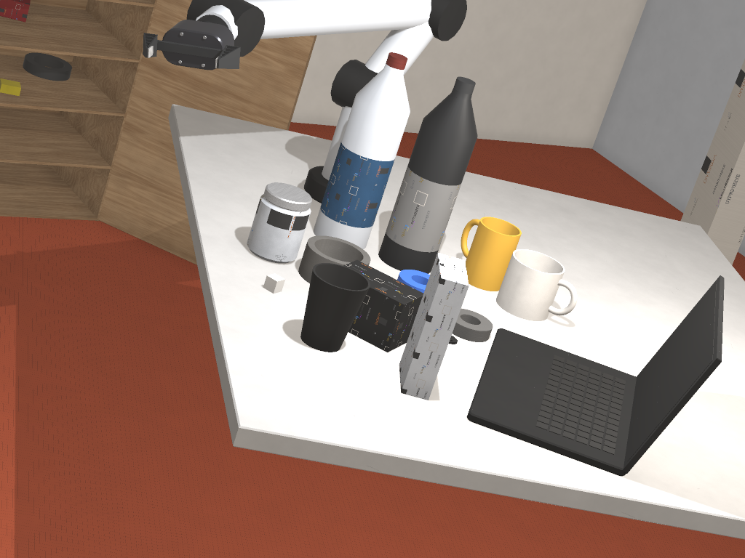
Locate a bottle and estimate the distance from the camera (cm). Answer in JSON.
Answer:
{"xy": [366, 156], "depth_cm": 287.4}

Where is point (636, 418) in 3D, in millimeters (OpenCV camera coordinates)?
(367, 194, 2610)

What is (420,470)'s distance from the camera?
7.766 feet

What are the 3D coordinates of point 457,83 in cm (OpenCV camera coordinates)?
(12.8, -29.6, 284.3)

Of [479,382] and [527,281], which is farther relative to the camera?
[527,281]

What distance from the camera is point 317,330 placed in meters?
2.553

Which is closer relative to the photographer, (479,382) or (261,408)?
(261,408)

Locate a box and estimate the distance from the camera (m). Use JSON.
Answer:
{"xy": [433, 326], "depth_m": 2.483}

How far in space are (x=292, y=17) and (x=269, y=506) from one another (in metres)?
1.008

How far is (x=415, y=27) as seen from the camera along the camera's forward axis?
10.056 ft

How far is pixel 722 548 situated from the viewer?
151.39 inches

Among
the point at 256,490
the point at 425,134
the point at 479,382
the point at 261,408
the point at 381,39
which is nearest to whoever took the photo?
the point at 261,408

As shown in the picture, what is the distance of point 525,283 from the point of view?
9.436 ft

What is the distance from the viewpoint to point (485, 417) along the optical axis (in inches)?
98.54

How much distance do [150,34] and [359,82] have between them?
47.4 centimetres

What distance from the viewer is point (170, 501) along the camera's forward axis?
3357mm

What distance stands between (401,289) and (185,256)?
1.773m

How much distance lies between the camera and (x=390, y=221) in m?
2.929

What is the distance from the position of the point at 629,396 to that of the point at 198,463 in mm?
1075
